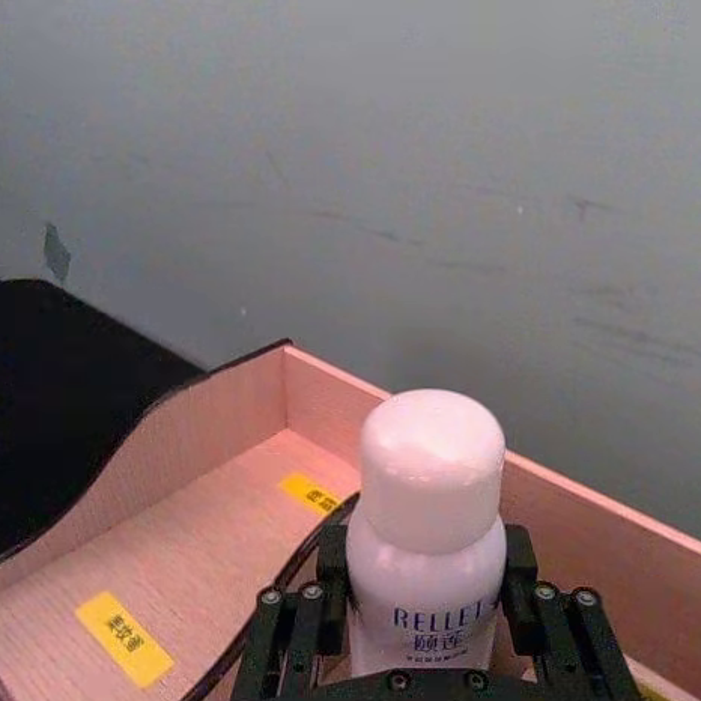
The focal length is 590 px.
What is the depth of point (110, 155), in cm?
53.3
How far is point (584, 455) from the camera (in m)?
0.34
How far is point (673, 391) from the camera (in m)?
0.30
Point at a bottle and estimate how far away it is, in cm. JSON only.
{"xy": [424, 534], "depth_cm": 13.0}
